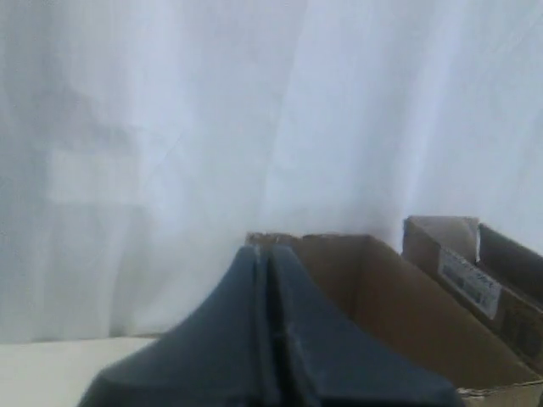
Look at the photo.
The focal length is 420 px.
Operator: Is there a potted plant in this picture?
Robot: No, there isn't
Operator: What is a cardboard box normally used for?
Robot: Storing or shipping things
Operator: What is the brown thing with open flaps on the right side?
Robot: A cardboard box
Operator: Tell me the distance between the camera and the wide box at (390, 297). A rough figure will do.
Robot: ~58cm
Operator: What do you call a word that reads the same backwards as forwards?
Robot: A palindrome
